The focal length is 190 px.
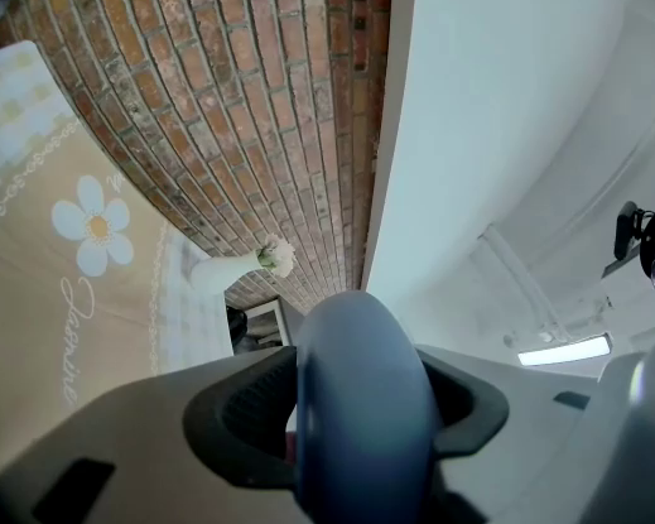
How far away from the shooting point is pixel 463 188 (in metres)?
0.87

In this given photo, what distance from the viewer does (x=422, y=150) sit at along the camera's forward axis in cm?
54.2

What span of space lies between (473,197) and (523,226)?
1656 mm

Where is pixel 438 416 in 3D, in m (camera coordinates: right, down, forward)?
(0.049, 0.072, 0.065)

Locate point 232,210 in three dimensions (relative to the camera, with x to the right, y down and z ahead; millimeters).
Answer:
(-362, -193, 681)

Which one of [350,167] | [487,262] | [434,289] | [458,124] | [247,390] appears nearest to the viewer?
[247,390]

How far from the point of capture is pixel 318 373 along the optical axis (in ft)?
0.31

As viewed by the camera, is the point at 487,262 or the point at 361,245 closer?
the point at 361,245

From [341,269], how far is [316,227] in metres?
0.63

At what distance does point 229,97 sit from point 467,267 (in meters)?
3.67

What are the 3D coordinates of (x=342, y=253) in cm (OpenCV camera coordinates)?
(10.2, -6.0, 129.0)

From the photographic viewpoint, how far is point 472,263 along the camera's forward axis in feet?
8.76

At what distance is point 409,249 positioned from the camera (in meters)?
1.28

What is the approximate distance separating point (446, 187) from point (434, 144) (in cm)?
34.4

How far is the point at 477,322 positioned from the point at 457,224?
2.83 m

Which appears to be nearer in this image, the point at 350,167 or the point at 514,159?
the point at 350,167

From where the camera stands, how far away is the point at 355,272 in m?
1.68

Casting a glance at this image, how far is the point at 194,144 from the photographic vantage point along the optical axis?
437 mm

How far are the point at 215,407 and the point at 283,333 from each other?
53.97 inches

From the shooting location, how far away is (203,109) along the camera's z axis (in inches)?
14.55

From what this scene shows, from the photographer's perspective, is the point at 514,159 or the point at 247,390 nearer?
the point at 247,390

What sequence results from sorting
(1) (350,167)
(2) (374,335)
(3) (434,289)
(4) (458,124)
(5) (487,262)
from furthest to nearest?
(3) (434,289), (5) (487,262), (1) (350,167), (4) (458,124), (2) (374,335)

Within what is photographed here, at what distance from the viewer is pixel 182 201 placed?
0.57 metres
